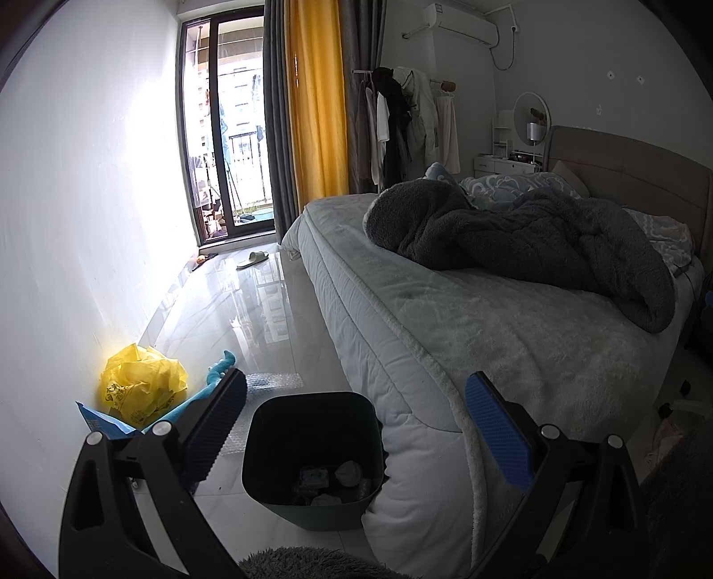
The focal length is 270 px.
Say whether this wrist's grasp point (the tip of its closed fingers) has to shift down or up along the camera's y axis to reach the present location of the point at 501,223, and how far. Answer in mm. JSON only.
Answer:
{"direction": "up", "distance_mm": 199}

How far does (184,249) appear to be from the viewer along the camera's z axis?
5.796ft

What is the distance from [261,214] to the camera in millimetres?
2327

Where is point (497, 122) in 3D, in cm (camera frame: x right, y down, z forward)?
(147.0, -176.4, 210.6)

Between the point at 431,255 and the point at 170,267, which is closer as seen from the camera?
the point at 431,255

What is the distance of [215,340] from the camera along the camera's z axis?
1089mm

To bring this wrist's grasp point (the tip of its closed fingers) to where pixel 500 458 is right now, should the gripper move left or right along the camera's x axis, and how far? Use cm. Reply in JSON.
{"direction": "right", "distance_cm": 5.0}

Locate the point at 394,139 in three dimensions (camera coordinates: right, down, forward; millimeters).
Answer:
(295, -1136, 1758)

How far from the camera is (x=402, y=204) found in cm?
55.6

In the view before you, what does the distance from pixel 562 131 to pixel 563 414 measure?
2441 mm

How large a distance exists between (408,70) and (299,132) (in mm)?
1039

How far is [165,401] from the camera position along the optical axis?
722 mm

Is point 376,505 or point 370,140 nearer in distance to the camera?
point 376,505

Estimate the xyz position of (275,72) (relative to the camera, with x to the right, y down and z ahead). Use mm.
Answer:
(-569, -1601, 1426)

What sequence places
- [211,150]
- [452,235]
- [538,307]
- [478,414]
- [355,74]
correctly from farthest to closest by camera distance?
[211,150], [355,74], [452,235], [538,307], [478,414]

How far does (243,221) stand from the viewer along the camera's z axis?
2295mm

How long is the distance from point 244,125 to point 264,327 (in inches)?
71.80

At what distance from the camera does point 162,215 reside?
54.68 inches

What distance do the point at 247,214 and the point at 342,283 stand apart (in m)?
2.049

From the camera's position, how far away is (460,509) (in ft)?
0.630

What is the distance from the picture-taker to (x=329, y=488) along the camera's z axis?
525mm

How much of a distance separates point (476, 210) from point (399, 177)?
1.513 m

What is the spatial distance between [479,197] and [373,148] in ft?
3.963

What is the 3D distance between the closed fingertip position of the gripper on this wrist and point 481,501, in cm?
17.6

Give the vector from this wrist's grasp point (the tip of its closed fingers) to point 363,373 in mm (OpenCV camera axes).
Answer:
(17, 103, 341)

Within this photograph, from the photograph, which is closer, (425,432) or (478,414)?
(478,414)

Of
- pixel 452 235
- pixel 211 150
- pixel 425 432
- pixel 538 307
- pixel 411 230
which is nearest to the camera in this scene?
pixel 425 432
